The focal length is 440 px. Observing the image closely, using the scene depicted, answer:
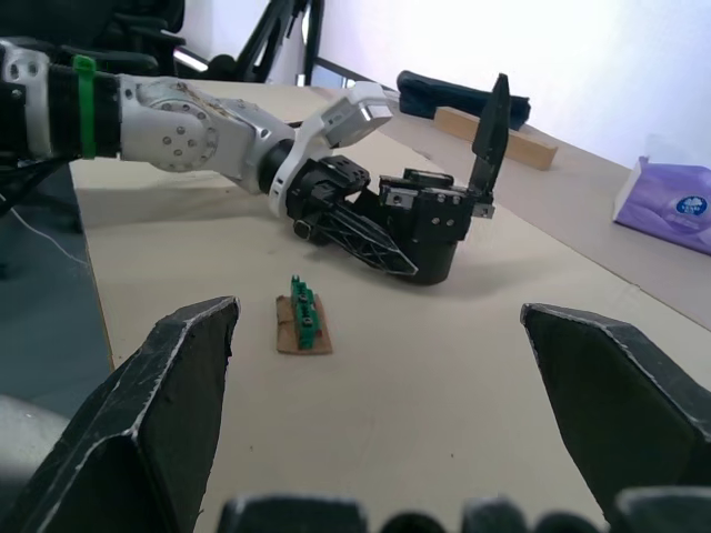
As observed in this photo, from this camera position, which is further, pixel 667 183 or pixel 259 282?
pixel 667 183

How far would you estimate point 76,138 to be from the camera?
0.28 m

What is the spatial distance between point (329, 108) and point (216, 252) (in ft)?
0.41

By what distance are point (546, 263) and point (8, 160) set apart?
1.320 feet

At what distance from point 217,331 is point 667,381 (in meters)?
0.08

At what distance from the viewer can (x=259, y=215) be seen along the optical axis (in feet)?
1.17

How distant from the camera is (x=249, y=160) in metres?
0.33

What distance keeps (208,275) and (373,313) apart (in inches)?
4.24

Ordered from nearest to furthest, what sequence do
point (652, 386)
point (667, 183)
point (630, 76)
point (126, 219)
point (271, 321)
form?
point (652, 386) < point (271, 321) < point (126, 219) < point (667, 183) < point (630, 76)

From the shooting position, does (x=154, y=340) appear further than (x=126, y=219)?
No

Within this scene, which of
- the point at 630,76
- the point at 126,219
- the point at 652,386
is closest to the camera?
the point at 652,386

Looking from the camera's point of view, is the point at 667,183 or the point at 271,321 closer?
the point at 271,321

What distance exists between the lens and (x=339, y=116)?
0.29m

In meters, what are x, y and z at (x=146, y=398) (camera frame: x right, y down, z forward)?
(-0.030, 0.018, 0.061)

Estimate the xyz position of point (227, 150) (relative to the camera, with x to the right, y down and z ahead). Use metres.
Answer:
(-0.097, -0.086, 0.319)

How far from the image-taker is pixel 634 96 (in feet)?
2.83

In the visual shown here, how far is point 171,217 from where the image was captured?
329mm

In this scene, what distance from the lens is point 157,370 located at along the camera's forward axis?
2.57 inches

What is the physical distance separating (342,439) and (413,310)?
0.11 metres

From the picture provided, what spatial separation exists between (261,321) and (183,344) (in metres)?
0.18

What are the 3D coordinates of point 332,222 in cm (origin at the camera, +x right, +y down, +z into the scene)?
(-1.8, -3.0, 30.0)

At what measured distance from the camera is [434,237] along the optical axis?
0.28m

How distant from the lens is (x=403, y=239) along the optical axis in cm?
28.9
